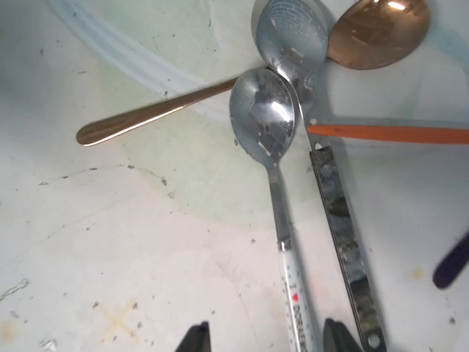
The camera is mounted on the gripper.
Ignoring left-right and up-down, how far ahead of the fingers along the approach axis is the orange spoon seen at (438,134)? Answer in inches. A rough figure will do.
Around 4 inches to go.
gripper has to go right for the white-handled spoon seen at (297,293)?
yes
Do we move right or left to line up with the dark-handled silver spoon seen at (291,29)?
Easy: right.
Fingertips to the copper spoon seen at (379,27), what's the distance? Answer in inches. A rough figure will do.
My estimate: 6 inches.
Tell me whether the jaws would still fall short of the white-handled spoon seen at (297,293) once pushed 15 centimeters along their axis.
no
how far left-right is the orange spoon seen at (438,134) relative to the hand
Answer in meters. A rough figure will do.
0.11 meters to the right, roughly.
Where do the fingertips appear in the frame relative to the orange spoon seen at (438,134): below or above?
In the frame, the fingertips are below the orange spoon seen at (438,134).
